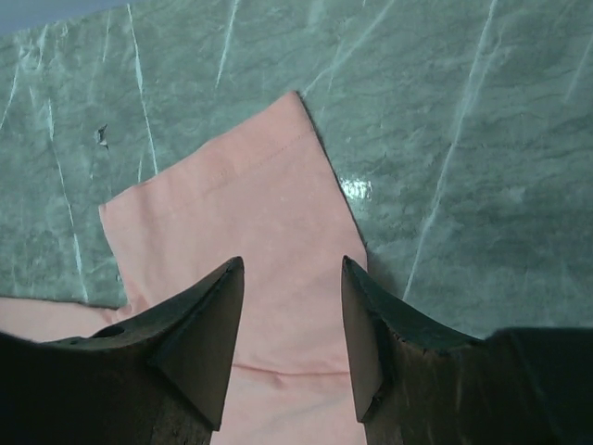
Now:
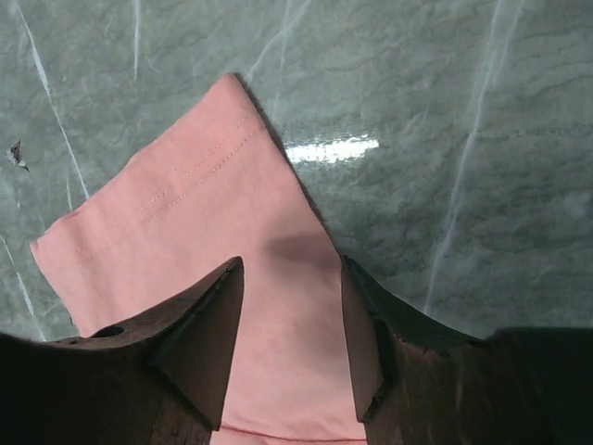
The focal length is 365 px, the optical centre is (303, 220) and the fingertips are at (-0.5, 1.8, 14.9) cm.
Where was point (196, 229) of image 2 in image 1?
[248, 201]
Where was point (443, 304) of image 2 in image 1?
[426, 263]
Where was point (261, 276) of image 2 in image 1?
[295, 239]
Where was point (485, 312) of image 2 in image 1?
[455, 270]
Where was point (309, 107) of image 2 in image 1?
[345, 117]
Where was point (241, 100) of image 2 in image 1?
[299, 109]
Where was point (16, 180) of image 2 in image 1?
[94, 155]
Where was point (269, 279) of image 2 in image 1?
[300, 242]
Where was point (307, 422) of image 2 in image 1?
[313, 360]
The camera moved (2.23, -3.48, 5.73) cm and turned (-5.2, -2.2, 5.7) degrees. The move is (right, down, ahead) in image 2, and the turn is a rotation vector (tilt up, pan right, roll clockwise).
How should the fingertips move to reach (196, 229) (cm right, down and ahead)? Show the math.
Match in image 1: (248, 201)
Lens distortion: small
Corrected for the turn = (248, 201) rotated by (5.2, 2.2, -5.7) degrees = (259, 173)
Parallax in x = 259 − 196 = 63 px
Pixels from centre = 259 − 303 = -44 px
Depth = (focal length × move right − pixels from centre × move ahead) / parallax = (365 × 2.23 − (-44) × 5.73) / 63 = (813.95 − (-252.12)) / 63 = 1066.07 / 63 = 16.9 cm
Right of the camera = (x − centre x) × depth / focal length = (196 − 303) × 16.9 / 365 = -5.0 cm
Down from the camera = (y − centre y) × depth / focal length = (229 − 220) × 16.9 / 365 = 0.4 cm
From the fingertips = (right, down, depth) − fingertips = (-5.0, 0.4, 16.9) − (-0.5, 1.8, 14.9) = (-4.5, -1.4, 2.0) cm
Is that point where the fingertips would close? no
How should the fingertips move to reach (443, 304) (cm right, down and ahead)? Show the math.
Match in image 1: (426, 263)
Lens distortion: small
Corrected for the turn = (426, 263) rotated by (5.2, 2.2, -5.7) degrees = (443, 217)
Parallax in y = 217 − 304 = -87 px
Pixels from centre = 217 − 220 = -3 px
Depth = (focal length × move down − pixels from centre × move ahead) / parallax = (365 × (-3.48) − (-3) × 5.73) / (-87) = (-1270.2 − (-17.19)) / (-87) = -1253.01 / (-87) = 14.4 cm
Right of the camera = (x − centre x) × depth / focal length = (443 − 303) × 14.4 / 365 = 5.5 cm
Down from the camera = (y − centre y) × depth / focal length = (304 − 220) × 14.4 / 365 = 3.3 cm
From the fingertips = (right, down, depth) − fingertips = (5.5, 3.3, 14.4) − (-0.5, 1.8, 14.9) = (6.0, 1.5, -0.5) cm
Is that point where the fingertips would close? no
